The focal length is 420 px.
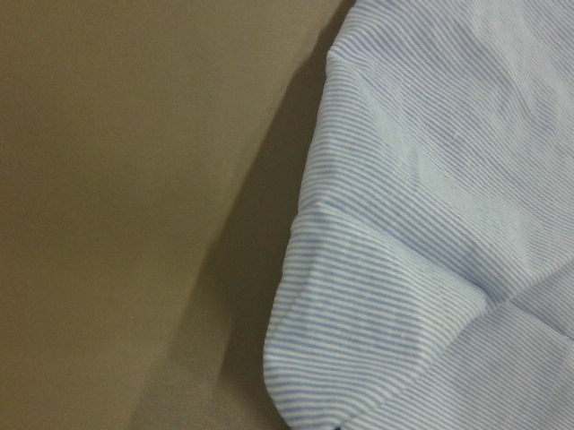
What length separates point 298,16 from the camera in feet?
0.576

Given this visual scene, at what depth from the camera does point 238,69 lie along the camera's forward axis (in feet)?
0.552

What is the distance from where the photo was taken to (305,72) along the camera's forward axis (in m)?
0.176

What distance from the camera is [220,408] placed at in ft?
0.541

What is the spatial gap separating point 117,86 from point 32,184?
0.044 m

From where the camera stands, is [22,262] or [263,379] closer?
[22,262]

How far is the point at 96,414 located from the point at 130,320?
0.112ft

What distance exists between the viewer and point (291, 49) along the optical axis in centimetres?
17.5

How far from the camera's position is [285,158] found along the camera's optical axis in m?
0.173

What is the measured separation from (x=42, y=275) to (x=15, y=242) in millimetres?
14

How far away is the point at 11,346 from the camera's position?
13.6 cm

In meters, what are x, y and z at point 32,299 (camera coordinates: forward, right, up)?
(0.138, -0.085, -0.027)

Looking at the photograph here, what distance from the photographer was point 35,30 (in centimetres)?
13.5

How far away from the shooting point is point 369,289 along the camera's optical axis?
16.1 cm

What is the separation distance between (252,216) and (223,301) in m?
0.036

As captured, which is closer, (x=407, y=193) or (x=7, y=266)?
(x=7, y=266)

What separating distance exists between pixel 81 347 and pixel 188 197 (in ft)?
0.212

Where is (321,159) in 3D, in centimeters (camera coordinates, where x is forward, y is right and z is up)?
(15.9, 1.3, 2.2)

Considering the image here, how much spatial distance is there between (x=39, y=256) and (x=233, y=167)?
7.5 centimetres

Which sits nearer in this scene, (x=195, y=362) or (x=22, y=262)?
(x=22, y=262)

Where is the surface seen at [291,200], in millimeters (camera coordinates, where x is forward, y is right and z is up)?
(175, 2, 7)
